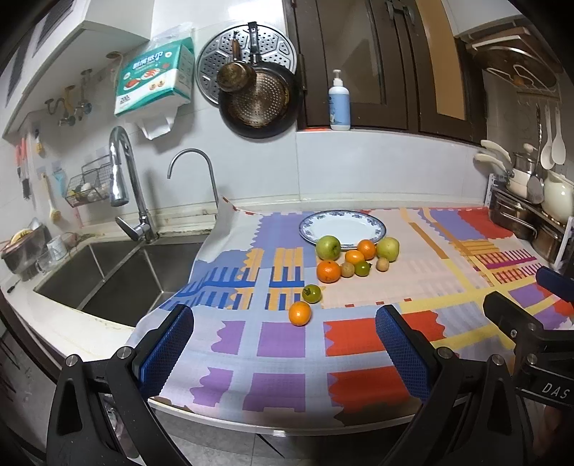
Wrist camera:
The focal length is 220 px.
Gust hitting the yellow-green fruit @ [387, 248] on its centre-facing side: would it move right or left in the photo?
Answer:
right
Does dragging the yellow-green fruit @ [387, 248] leftward take it away from the middle of the image?
Answer:
no
